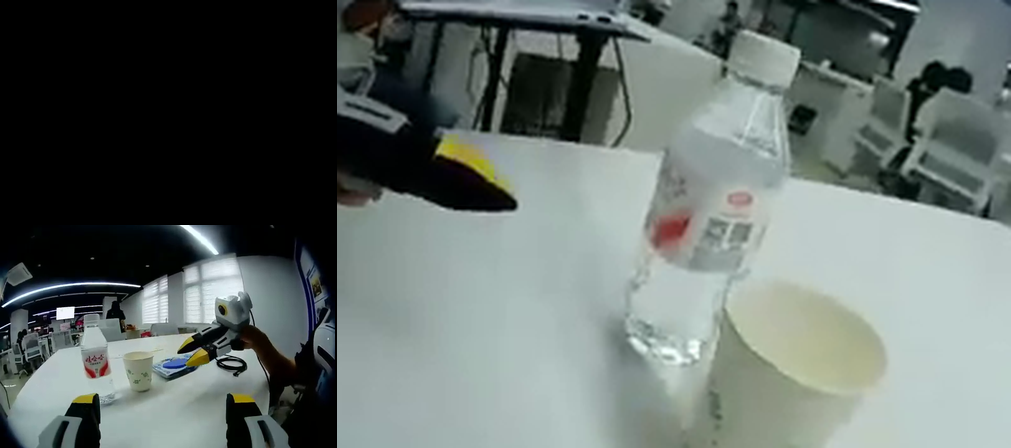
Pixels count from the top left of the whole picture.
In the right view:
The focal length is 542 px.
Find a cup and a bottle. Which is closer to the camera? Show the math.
Cup: at (778, 388), depth ≈ 18.2 cm
Bottle: at (702, 224), depth ≈ 24.7 cm
Comparison: 18.2 < 24.7
Closer: cup
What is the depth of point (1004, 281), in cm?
64.7
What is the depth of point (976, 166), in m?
2.504
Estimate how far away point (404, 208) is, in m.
0.343
